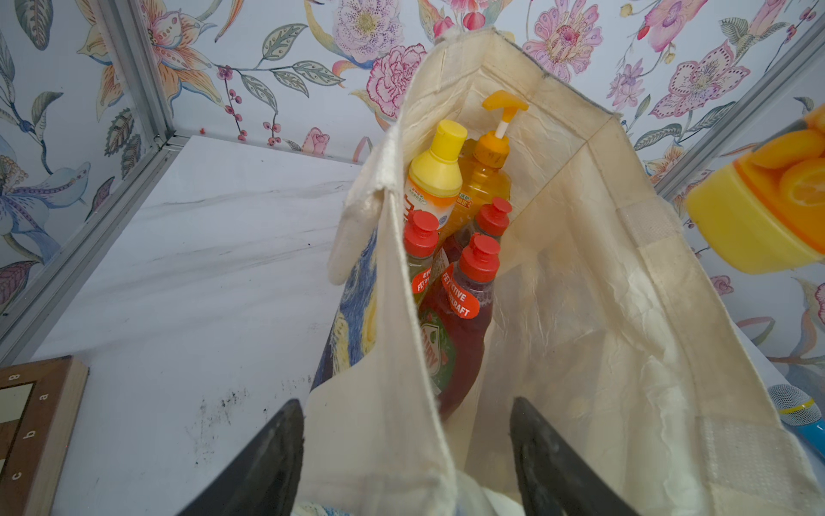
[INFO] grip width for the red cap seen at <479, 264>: 3 cm.
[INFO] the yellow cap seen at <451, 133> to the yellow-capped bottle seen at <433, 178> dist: 4 cm.
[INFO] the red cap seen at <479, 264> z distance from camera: 21 cm.
